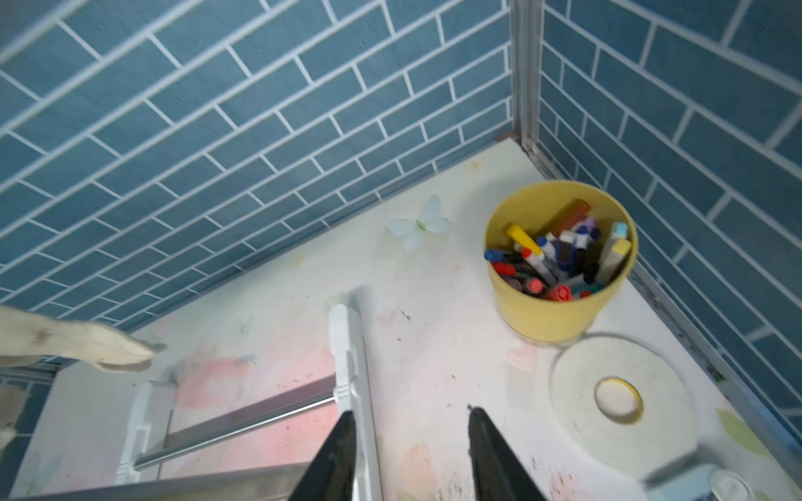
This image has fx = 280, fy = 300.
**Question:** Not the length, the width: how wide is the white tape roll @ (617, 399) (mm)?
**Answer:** 124 millimetres

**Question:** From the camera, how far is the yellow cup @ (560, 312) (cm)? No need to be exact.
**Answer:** 23 centimetres

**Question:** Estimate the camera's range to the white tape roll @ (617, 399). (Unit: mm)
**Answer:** 296 millimetres

